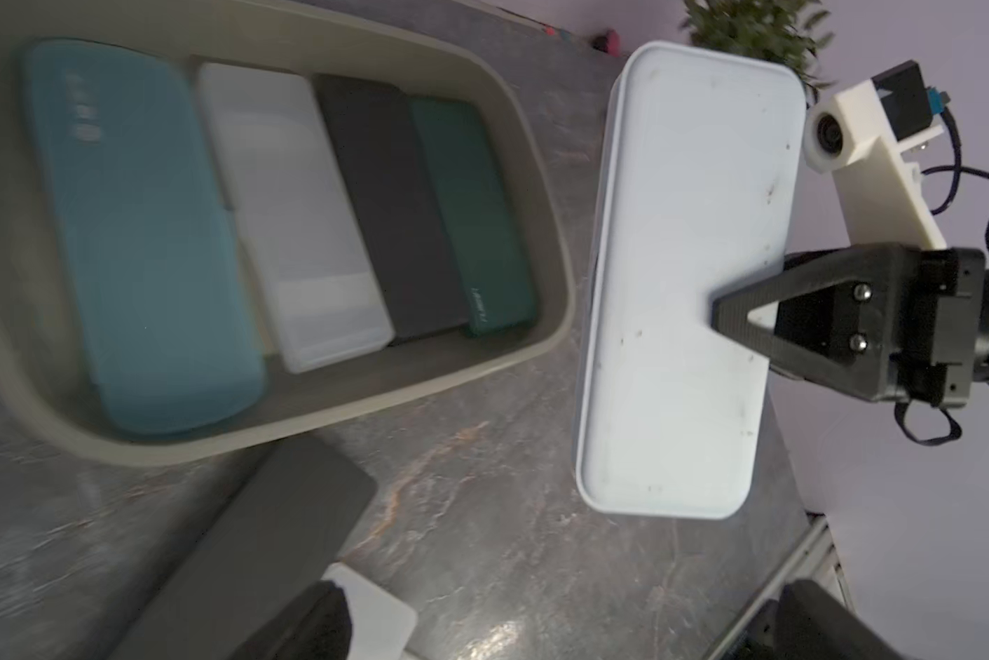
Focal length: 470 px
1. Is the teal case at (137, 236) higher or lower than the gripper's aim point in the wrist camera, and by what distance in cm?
Up by 1.6 centimeters
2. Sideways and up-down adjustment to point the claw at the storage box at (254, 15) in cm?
Left by 19.1 centimeters, up by 12.5 centimeters
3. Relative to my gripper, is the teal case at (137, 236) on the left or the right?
Left
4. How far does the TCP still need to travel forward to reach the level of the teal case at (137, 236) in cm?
19.9 centimeters
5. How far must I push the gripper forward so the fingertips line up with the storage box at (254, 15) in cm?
29.6 centimeters
